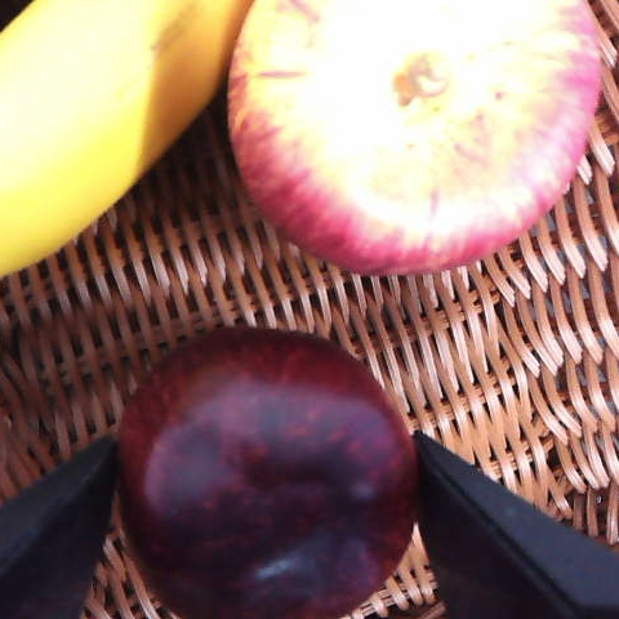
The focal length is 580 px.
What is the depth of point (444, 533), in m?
0.10
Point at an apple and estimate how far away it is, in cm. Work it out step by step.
Pixel: (415, 123)
Edge pixels: (230, 137), (587, 137)
Size in pixels = 587 - 230 = 357 px
Actual size ≈ 6.3 cm
Distance = focal length × actual size / size in pixels = 580 × 6.3 / 357 = 10.2 cm
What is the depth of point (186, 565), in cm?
9.6
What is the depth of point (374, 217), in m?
0.10
